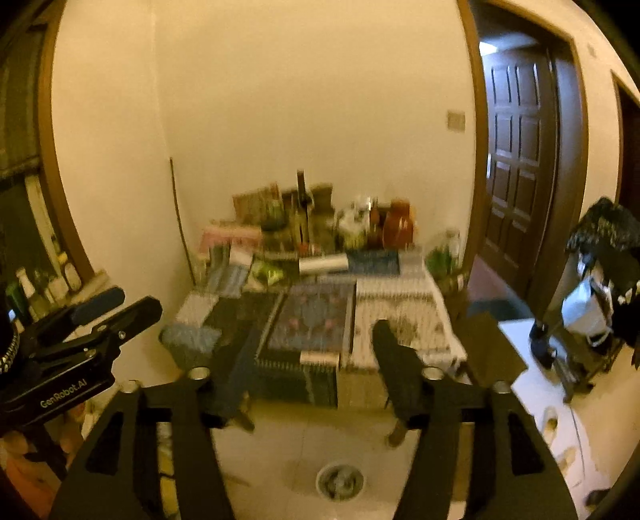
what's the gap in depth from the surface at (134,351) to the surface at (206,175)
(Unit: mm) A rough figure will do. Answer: 206 millimeters.
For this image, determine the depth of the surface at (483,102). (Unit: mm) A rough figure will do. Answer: 668 millimeters.
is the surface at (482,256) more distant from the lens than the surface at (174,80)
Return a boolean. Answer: True
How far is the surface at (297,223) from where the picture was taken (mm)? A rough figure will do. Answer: 867 millimeters.
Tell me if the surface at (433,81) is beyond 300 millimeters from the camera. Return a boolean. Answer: True
